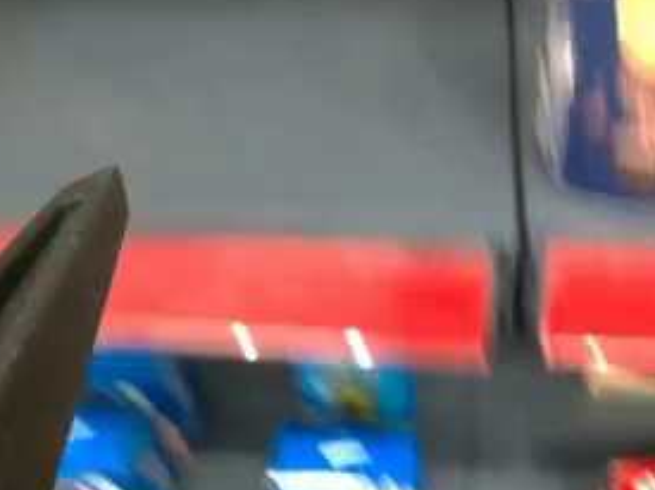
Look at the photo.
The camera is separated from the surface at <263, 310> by 32.0 cm.
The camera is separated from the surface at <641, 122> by 25.6 cm.
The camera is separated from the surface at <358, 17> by 39.0 cm.
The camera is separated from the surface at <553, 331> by 30.3 cm.
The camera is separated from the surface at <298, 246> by 30.6 cm.
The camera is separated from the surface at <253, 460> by 79.2 cm.
